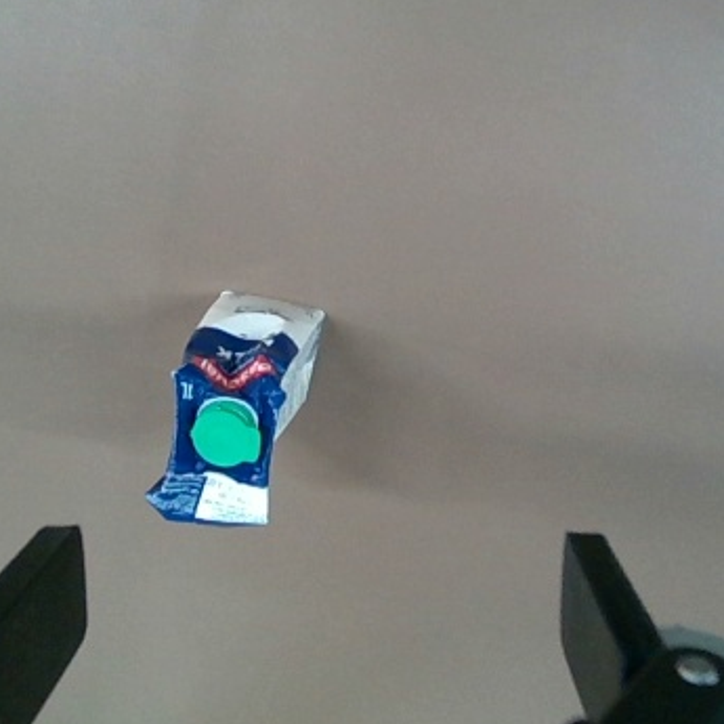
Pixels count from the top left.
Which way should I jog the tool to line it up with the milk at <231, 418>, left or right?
left
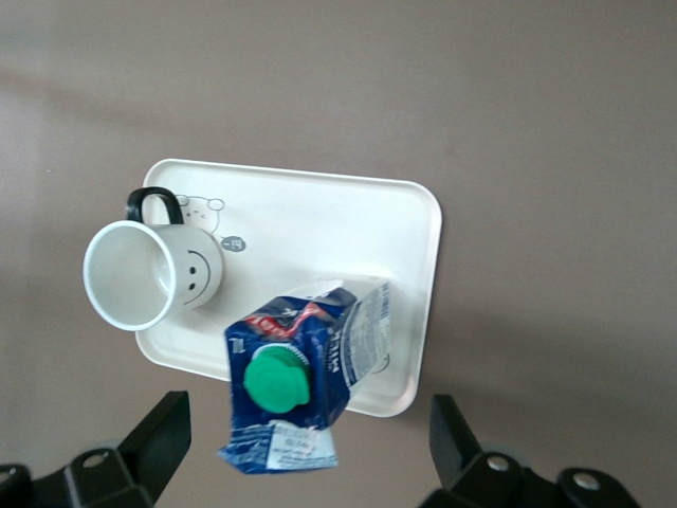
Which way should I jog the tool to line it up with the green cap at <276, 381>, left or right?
left
